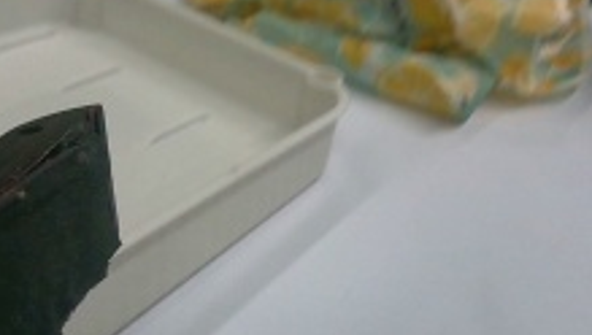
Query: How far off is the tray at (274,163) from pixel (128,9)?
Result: I'd say 16.1 cm.
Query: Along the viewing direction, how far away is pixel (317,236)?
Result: The depth is 23.5 cm.
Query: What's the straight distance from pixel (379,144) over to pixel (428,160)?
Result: My estimate is 2.5 cm.
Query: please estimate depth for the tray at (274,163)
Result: Around 21.7 cm.
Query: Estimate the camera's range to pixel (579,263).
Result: It's 24.0 cm away.
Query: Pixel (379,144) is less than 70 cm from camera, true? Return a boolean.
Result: true
